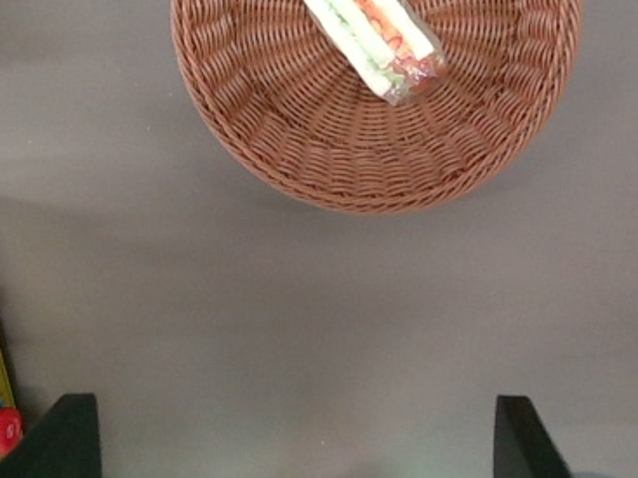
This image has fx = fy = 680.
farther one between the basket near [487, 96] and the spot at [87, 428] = basket near [487, 96]
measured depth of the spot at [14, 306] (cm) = 65.3
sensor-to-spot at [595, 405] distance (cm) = 66.4
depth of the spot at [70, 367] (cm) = 67.9
